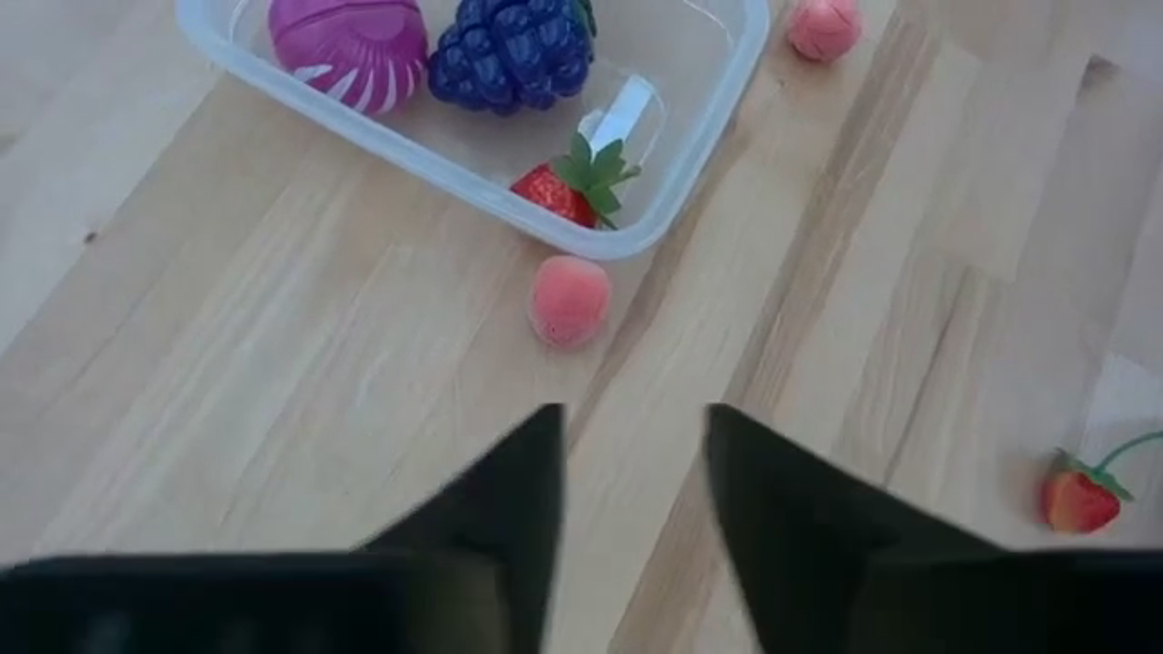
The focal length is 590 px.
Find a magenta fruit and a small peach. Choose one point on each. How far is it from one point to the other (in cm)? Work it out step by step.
Magenta fruit: at (349, 49), depth ~ 19.4 cm
Small peach: at (573, 300), depth ~ 19.9 cm
Offset in the image plane ~ 11.2 cm
Depth offset = 19.9 - 19.4 = 0.5 cm
Total distance = sqrt(offset in the image plane**2 + depth offset**2) = sqrt(11.2**2 + 0.5**2) = 11.2 cm
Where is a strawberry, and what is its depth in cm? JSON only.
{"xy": [567, 188], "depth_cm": 20.4}
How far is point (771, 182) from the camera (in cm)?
24.6
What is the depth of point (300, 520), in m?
0.201
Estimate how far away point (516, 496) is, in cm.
6.9
